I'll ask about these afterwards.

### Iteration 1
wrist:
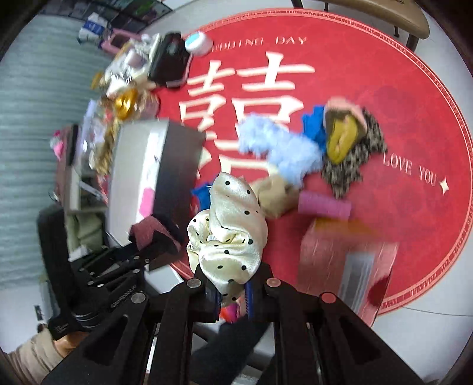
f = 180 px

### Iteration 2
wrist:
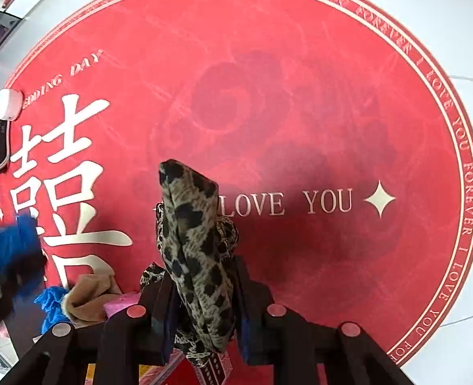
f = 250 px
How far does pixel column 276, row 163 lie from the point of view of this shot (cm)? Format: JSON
{"answer_cm": 20.4}

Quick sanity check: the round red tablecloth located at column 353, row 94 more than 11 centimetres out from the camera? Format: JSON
{"answer": true}

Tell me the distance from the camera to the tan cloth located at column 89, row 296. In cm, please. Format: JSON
{"answer_cm": 22.8}

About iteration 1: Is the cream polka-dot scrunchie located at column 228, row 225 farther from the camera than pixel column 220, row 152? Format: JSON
{"answer": false}

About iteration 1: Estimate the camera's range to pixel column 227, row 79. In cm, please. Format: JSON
{"answer_cm": 30.8}

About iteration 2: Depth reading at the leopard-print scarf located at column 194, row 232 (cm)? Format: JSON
{"answer_cm": 7.2}

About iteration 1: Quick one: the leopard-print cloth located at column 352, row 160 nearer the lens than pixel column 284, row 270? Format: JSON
{"answer": true}

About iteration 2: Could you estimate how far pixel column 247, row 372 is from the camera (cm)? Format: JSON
{"answer_cm": 21.1}

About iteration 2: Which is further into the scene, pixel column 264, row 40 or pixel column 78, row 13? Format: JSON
{"answer": "pixel column 78, row 13"}

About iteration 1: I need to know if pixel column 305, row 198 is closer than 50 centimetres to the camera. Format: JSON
{"answer": true}

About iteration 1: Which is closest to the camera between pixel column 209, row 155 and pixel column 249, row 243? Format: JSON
{"answer": "pixel column 249, row 243"}

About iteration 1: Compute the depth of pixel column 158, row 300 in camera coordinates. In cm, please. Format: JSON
{"answer_cm": 7.0}

